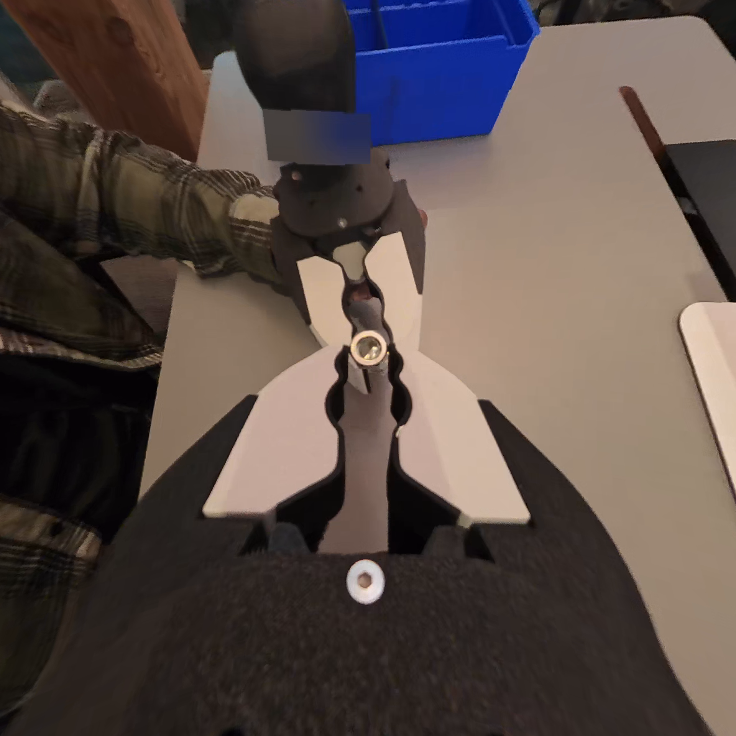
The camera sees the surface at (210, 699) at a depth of 3.8 centimeters.
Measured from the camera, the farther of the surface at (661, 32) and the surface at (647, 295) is the surface at (661, 32).
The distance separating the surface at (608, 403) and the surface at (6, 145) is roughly 57.0 centimeters.
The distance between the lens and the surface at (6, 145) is 25.9 centimeters.
